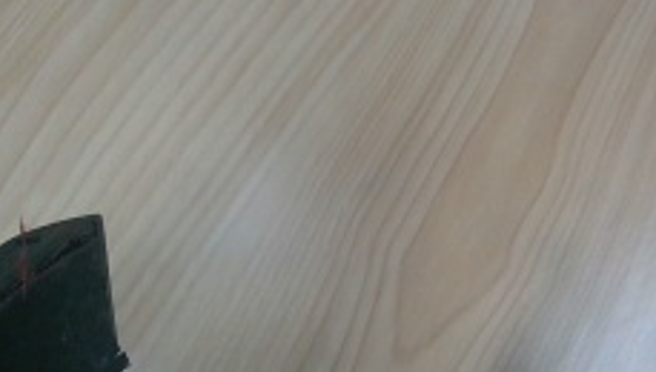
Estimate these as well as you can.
1. what is distance between point (24, 178) and point (462, 78)
Give it in cm. Number only.
12.0
2. Which one is closer to the lens, point (577, 244) or point (287, 30), in this image?
point (577, 244)
3. Q: distance between point (287, 30) and point (273, 113)? Give it in cm. Number only.
3.1
4. Need to know how much deeper point (273, 113) is than point (376, 299). Give it in cm. Number only.
3.0
5. How far is point (30, 61) from where the picture was taken? Give it in cm. Number only.
18.5
6. Need depth of point (462, 78) from the camera. Give it in cm. Number only.
17.4
7. What's the depth of point (24, 178) in this frame? Give it in cm. Number only.
16.4
8. how far away is point (30, 61) from point (376, 299)
Give it in cm. Number only.
12.4
